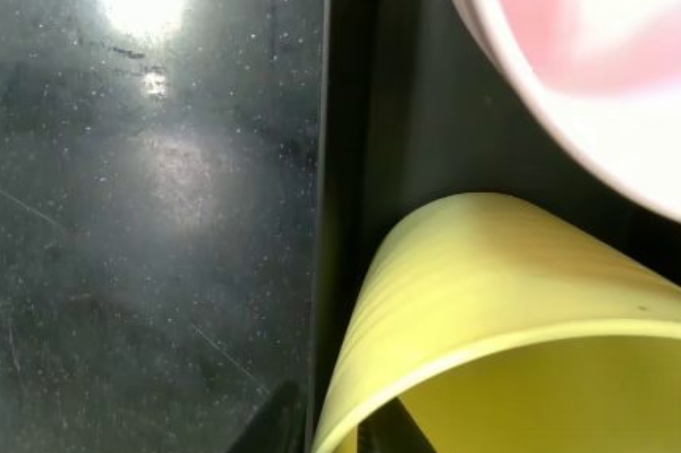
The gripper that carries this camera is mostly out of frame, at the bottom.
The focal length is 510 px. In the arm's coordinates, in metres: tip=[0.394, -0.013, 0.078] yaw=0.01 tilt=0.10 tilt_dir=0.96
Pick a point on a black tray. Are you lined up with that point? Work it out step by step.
Black tray: pixel (432, 131)
Where the gripper would land: (309, 301)
Error right in the picture: about 0.030 m
Error up in the picture: about 0.050 m
Picture right, in the arm's axes = (cos(yaw), sin(yaw)) = (cos(0.01), sin(0.01)) = (1.000, 0.010)
Picture up, in the arm's axes = (-sin(yaw), cos(yaw)) = (-0.010, 1.000)
Move = error right * picture right + error up * picture up = 0.030 * (1.000, 0.010) + 0.050 * (-0.010, 1.000) = (0.029, 0.050) m
New position = tip + move = (0.394, -0.013) + (0.029, 0.050) = (0.423, 0.037) m
Distance to move = sqrt(0.029^2 + 0.050^2) = 0.058 m
Lined up (within 0.02 m)? 0.058 >= 0.02, so no
